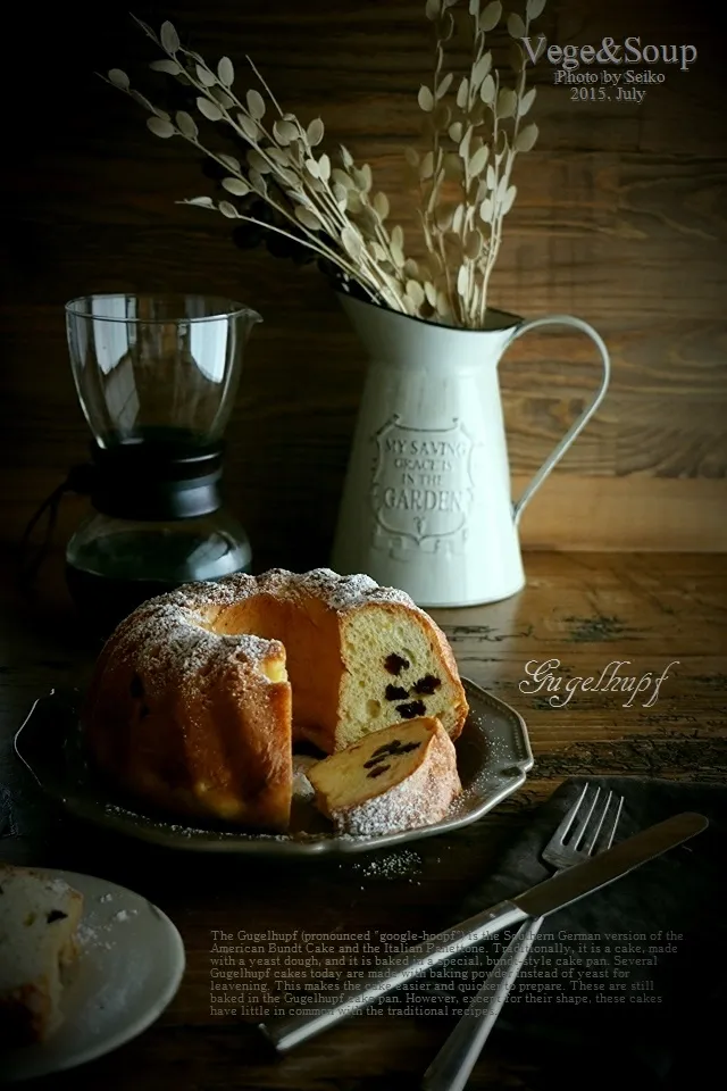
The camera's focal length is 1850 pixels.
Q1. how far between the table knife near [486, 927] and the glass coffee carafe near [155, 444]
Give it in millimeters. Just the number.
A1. 435

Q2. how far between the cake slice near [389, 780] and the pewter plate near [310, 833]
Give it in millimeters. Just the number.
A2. 45

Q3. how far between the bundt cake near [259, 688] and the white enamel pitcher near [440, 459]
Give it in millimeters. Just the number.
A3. 331

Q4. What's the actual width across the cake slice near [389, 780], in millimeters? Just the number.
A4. 47

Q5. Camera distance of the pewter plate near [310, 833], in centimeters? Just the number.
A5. 85.2

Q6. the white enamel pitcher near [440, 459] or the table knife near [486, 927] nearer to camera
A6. table knife

